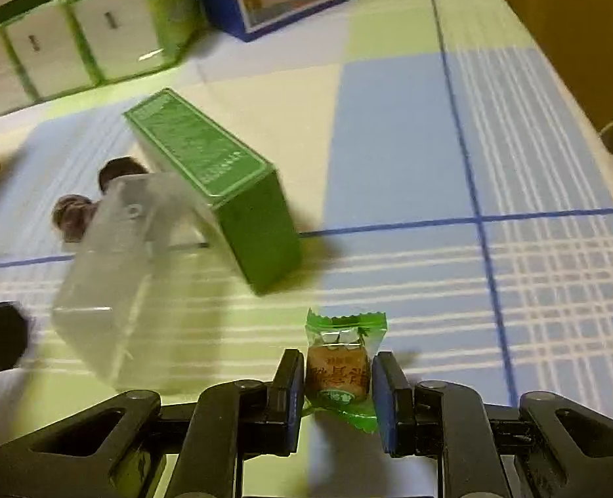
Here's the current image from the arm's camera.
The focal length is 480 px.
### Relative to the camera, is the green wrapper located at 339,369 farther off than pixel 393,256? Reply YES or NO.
NO

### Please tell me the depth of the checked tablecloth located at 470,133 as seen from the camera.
26.8cm

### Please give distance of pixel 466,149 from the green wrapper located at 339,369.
16.9cm

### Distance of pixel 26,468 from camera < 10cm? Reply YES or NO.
YES

